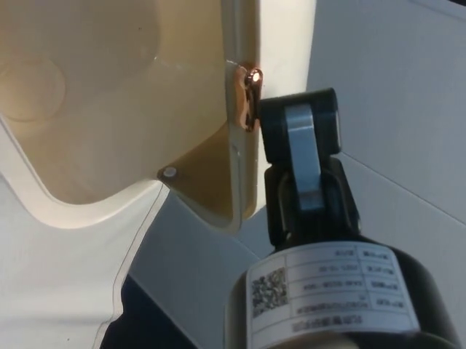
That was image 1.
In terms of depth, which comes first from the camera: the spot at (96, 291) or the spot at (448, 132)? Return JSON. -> {"result": "spot at (96, 291)"}
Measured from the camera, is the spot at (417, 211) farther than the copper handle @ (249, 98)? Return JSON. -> {"result": true}
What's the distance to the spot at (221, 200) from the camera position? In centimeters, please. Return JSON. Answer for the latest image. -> {"result_cm": 39.7}
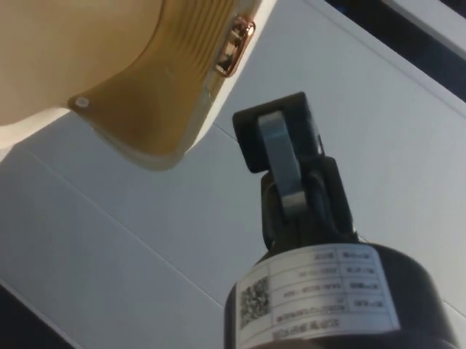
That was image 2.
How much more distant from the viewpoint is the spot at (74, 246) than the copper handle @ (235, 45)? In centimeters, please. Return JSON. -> {"result_cm": 110.9}
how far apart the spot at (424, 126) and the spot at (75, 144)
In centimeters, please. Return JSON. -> {"result_cm": 98.1}
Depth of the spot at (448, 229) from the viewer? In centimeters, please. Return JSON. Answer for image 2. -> {"result_cm": 119.2}
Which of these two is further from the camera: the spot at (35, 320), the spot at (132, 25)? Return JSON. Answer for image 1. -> {"result": "spot at (35, 320)"}
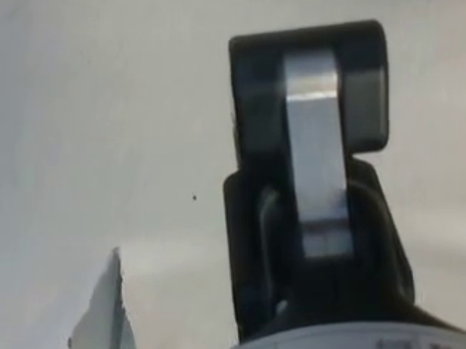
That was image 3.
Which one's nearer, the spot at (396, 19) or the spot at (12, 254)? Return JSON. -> {"result": "spot at (396, 19)"}
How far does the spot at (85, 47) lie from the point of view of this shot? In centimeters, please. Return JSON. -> {"result_cm": 50.2}
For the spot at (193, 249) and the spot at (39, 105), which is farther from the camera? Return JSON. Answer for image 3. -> {"result": "spot at (193, 249)"}
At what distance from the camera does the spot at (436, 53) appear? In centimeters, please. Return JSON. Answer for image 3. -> {"result_cm": 55.0}
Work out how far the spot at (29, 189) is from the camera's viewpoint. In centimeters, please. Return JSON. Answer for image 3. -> {"result_cm": 56.9}
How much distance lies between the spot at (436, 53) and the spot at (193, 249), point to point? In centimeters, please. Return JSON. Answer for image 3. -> {"result_cm": 21.8}
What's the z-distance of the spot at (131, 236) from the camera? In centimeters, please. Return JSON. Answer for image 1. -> {"result_cm": 68.5}
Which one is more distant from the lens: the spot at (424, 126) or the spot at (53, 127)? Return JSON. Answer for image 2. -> {"result": "spot at (53, 127)"}
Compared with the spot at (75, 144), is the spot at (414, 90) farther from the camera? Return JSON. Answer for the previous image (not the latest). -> {"result": false}
